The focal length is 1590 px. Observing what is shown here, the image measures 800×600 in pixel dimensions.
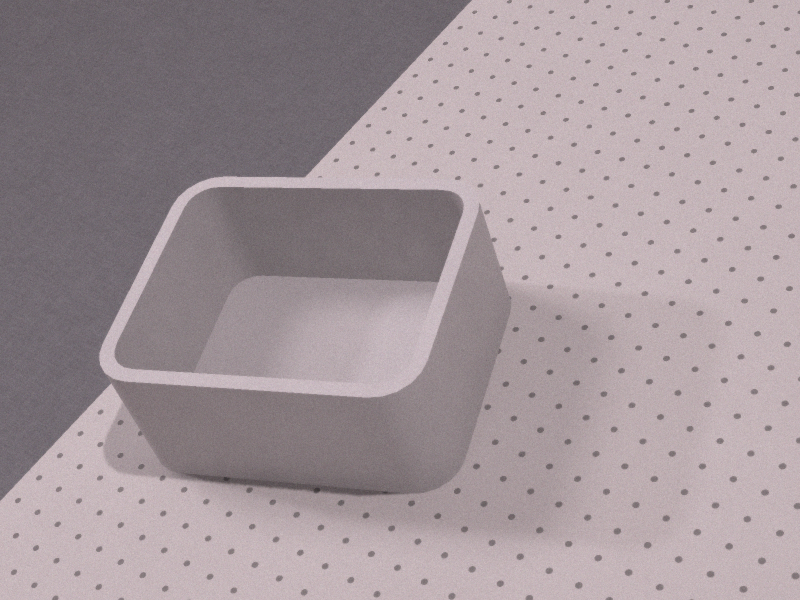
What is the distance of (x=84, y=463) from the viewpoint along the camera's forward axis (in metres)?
0.480

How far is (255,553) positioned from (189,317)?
8.3 centimetres

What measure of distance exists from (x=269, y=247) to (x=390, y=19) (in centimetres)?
136.6

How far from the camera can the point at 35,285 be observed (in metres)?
1.678

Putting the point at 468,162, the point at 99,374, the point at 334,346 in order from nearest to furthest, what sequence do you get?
the point at 334,346 < the point at 468,162 < the point at 99,374

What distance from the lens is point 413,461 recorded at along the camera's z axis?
16.88 inches

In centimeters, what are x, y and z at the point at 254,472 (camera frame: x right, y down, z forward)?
(-4.2, 4.9, 45.5)

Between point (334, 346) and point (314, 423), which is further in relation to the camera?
point (334, 346)

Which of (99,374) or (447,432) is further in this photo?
(99,374)

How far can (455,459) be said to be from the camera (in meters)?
0.437

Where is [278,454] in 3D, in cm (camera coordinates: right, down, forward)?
(-3.4, 4.3, 44.3)

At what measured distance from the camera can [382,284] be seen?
493 mm

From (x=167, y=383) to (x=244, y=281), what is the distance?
0.085 metres

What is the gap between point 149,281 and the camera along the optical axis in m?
0.463

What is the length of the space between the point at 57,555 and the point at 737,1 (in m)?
0.290

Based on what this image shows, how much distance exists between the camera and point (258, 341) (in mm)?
491

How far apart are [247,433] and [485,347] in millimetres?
72

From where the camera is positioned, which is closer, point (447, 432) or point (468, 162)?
point (447, 432)

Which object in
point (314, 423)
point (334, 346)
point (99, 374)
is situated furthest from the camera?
point (99, 374)

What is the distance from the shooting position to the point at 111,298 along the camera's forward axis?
163.3 cm

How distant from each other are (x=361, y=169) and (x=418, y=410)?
142 millimetres

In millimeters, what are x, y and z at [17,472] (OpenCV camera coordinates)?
(-361, 163, 1503)

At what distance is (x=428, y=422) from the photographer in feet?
1.382
